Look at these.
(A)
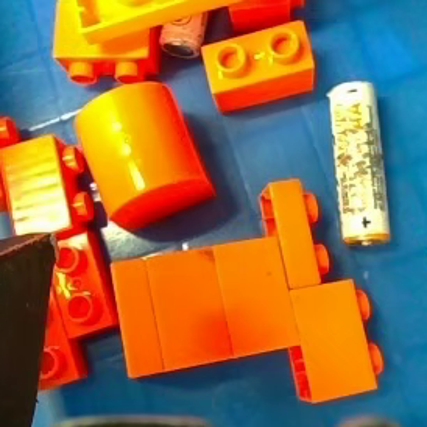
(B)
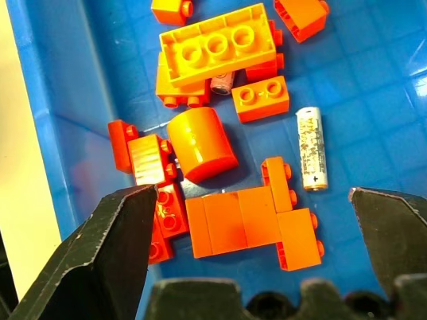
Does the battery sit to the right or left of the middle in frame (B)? Right.
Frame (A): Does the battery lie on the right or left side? Right.
